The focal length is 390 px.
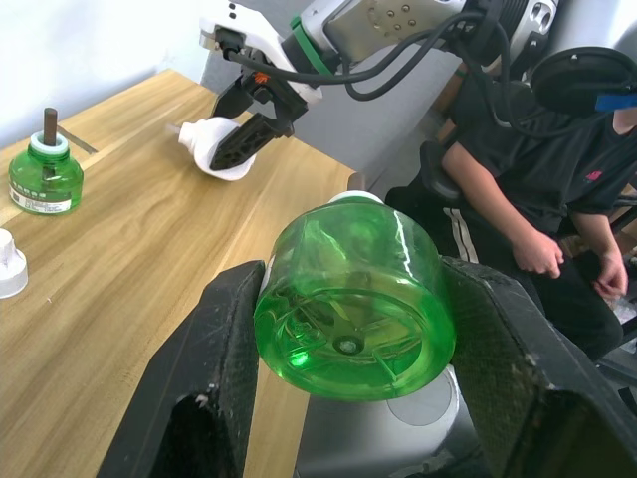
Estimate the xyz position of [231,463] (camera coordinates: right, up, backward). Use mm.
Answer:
(-14, -36, -63)

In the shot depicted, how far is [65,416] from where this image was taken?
215 millimetres

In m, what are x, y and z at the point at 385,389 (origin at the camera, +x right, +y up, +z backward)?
(0.016, -0.035, -0.093)

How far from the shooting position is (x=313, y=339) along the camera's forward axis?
90 mm

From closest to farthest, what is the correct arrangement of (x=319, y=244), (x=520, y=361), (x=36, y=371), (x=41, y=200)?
(x=520, y=361) → (x=319, y=244) → (x=36, y=371) → (x=41, y=200)

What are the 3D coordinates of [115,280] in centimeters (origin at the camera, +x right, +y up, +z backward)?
(-14.7, -3.0, -28.8)

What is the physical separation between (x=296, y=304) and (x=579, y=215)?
3.684ft

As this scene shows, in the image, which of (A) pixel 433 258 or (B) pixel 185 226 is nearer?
(A) pixel 433 258

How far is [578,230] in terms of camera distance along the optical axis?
998 millimetres

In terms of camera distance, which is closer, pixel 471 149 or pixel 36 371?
pixel 36 371

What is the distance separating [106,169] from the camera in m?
0.369

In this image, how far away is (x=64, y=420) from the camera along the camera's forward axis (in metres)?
0.213

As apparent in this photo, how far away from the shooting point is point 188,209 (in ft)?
1.229

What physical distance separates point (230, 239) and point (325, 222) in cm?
28.7

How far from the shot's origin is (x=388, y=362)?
0.294 feet

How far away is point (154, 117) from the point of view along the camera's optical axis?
1.526 ft

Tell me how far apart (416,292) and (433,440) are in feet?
1.035

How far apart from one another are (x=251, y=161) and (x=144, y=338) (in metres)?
0.222

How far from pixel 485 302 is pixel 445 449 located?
32.2 cm

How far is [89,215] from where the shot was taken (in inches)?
12.63

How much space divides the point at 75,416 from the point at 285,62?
0.287 m

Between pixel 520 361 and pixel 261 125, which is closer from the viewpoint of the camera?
pixel 520 361

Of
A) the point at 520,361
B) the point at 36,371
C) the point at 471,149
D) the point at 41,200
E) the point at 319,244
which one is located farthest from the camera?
the point at 471,149
